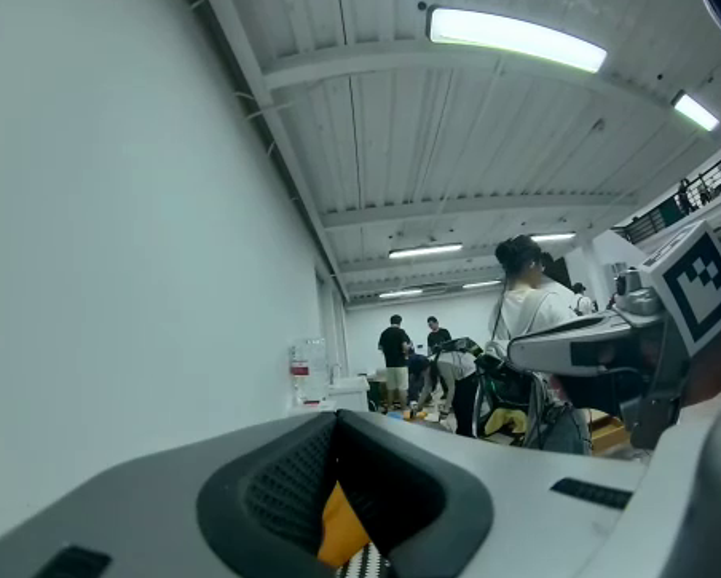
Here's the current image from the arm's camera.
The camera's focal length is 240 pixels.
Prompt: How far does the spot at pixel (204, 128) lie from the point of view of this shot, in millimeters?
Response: about 932 mm

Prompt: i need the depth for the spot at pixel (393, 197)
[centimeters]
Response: about 339.1 cm

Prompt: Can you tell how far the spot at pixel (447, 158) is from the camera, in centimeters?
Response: about 268.6 cm

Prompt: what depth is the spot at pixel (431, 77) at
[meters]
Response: about 1.607 m

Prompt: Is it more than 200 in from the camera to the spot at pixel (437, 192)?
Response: no

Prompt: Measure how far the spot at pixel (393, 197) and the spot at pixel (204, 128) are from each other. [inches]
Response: about 110.5 in

